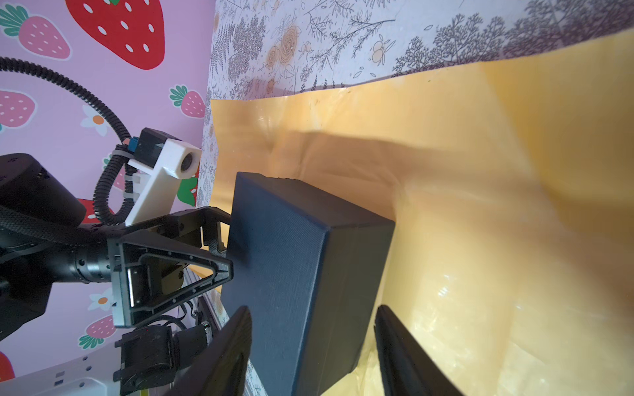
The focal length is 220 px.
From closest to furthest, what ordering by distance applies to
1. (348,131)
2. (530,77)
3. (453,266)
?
(530,77)
(453,266)
(348,131)

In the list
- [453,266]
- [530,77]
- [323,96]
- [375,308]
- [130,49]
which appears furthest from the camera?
[130,49]

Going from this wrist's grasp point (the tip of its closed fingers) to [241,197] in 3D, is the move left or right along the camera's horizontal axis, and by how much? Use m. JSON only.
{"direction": "left", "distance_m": 0.061}

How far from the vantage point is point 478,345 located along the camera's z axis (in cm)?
12.8

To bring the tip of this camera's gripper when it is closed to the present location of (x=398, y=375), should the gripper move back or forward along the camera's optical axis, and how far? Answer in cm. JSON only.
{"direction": "back", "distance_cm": 2.0}

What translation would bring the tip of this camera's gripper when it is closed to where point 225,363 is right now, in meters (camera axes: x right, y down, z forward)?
(-0.026, -0.001, -0.026)

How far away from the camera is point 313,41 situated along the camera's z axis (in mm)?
252

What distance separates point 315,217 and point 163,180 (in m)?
0.171

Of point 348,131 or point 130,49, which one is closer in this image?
point 348,131

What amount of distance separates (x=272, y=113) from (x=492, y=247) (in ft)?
0.845

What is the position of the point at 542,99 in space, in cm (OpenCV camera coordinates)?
(11.4, -4.4, 11.1)

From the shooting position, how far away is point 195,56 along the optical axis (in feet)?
1.935

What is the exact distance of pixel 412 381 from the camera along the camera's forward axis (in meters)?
0.062

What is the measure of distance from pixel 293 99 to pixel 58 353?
844 millimetres

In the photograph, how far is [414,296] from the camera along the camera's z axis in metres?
0.156

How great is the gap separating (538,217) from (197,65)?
28.65 inches

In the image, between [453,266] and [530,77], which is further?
[453,266]

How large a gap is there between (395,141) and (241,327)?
0.150m

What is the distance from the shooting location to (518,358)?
4.54 inches

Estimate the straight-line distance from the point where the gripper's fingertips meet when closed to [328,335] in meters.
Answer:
0.058

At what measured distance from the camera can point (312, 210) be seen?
0.138 m

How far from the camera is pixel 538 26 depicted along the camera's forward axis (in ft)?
0.375

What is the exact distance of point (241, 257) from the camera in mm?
192

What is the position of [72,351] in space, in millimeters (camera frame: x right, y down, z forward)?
(-630, 389, 580)

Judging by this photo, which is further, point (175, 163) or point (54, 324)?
point (54, 324)

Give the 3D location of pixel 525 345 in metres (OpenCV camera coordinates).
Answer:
(0.109, 0.073, 0.113)

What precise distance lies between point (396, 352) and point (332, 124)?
0.187 metres
